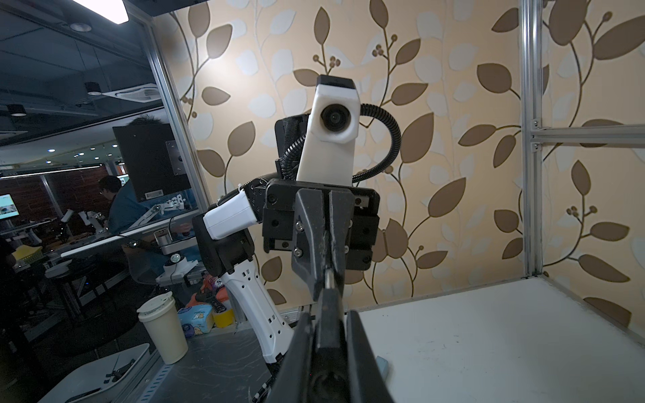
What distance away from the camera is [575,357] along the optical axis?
0.48 meters

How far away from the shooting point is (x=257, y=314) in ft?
1.51

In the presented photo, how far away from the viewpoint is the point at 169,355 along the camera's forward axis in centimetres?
69.6

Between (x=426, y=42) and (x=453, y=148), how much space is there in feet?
0.99

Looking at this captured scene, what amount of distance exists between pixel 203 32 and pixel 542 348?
3.754 feet

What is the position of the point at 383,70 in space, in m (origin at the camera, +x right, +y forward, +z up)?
(0.154, 0.659, 0.342)

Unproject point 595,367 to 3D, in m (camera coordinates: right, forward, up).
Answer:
(0.538, 0.458, -0.329)

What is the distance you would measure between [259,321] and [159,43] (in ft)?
2.47

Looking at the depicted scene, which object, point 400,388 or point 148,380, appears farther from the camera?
point 148,380

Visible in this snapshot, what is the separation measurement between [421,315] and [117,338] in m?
1.58

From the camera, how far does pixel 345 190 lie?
7.52 inches

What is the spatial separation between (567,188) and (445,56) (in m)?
0.48

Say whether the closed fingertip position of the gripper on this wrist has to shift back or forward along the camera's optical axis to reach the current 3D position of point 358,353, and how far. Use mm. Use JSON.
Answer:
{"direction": "back", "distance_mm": 27}

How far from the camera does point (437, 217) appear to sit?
755mm

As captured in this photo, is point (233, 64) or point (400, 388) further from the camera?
point (233, 64)

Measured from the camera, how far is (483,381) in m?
0.48

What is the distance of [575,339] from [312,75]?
0.90m

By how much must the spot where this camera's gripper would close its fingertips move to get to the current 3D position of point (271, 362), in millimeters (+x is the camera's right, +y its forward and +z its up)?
(-118, 357, -261)

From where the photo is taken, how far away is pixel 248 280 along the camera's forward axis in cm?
47.3

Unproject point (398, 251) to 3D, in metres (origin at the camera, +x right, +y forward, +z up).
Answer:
(0.233, 0.780, -0.179)

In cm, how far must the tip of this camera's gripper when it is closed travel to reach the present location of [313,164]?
12.8

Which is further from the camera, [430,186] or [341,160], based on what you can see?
[430,186]

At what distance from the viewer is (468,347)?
21.80 inches

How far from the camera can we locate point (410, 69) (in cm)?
65.9

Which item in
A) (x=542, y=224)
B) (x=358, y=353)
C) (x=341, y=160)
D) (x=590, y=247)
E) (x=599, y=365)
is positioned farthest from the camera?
(x=542, y=224)

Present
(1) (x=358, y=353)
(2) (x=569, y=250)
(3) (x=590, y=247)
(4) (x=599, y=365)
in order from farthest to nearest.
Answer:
(2) (x=569, y=250) > (3) (x=590, y=247) > (4) (x=599, y=365) > (1) (x=358, y=353)

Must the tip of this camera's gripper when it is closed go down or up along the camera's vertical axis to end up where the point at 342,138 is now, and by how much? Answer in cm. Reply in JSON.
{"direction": "up", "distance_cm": 9.1}
